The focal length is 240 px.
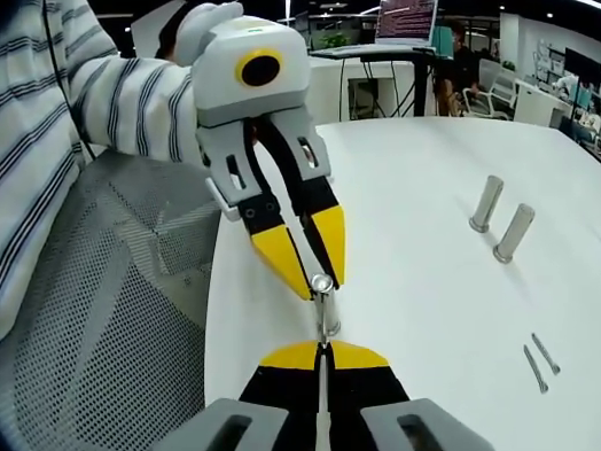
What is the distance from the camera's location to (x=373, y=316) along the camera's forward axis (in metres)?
0.179

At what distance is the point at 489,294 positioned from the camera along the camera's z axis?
16.7 cm

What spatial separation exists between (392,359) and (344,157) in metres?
0.306

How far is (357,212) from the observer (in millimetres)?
274

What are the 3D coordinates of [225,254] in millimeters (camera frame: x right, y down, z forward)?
(-82, 31, 257)

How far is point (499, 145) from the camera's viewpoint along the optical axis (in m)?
0.374

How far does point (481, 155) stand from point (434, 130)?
0.408 feet

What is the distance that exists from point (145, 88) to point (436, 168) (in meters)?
0.396

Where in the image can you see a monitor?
[410,6]

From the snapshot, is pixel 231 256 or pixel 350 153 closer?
pixel 231 256

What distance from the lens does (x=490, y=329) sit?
0.143 m

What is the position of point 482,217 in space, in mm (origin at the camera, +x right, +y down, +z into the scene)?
(199, -11, 214)

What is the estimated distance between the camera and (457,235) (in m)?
0.224

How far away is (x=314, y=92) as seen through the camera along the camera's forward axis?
1.774 m

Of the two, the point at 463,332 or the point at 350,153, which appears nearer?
the point at 463,332

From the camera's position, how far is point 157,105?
7.28 inches

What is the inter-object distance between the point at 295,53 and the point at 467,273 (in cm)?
22.8

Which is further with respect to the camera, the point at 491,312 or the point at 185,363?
the point at 185,363
